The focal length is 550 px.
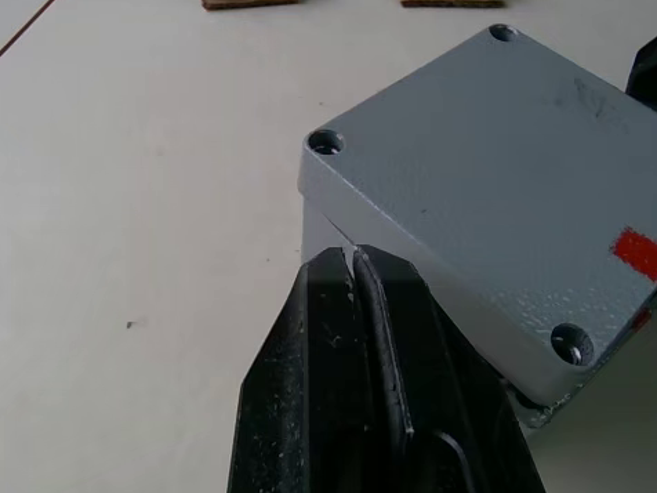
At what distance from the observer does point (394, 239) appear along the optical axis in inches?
4.23

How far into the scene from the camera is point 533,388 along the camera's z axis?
0.331 ft

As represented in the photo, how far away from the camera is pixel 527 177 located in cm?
11.7

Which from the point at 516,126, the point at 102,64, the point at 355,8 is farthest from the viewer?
the point at 355,8

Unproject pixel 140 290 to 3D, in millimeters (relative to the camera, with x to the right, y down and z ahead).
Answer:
(-54, 13, 154)

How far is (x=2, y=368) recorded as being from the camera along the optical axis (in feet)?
0.452

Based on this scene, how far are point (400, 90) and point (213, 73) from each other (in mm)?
107

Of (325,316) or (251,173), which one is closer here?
(325,316)

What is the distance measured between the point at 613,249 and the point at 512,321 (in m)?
0.028

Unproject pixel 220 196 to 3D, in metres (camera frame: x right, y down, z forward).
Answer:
(-0.035, -0.016, 0.176)

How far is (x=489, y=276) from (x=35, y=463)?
0.112 metres

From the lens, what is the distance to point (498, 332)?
0.100m

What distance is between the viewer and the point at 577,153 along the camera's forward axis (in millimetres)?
123

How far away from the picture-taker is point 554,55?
141 mm

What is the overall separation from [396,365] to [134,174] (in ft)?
0.454

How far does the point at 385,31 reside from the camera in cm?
23.6

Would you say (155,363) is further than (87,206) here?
No

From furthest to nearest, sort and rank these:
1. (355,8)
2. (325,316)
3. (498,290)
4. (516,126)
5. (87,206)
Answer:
(355,8), (87,206), (516,126), (498,290), (325,316)

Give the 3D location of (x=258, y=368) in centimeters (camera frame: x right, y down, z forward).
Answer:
(-0.9, 1.5, 6.8)

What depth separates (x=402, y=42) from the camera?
0.765 feet

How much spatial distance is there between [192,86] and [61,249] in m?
0.082

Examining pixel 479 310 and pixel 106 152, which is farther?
pixel 106 152
